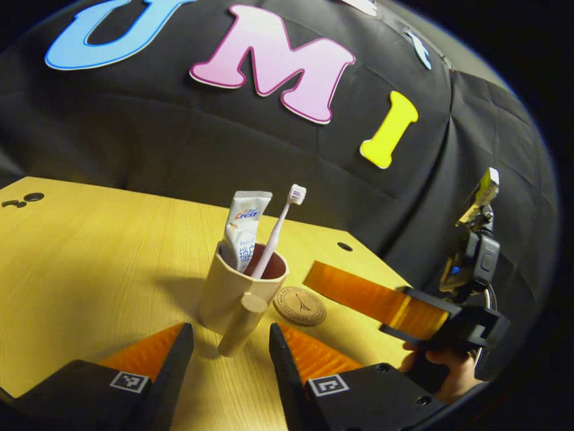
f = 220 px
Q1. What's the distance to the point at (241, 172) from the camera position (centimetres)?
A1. Roughly 51.2 centimetres from the viewpoint.

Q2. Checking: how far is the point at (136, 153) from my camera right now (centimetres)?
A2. Depth: 37.8 centimetres.

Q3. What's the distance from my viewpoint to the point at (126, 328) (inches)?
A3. I'd say 5.6 inches.

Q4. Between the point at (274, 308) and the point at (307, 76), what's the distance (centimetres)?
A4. 52.7 centimetres

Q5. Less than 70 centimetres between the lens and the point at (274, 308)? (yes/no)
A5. yes

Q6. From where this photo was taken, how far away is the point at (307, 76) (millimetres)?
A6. About 402 millimetres.

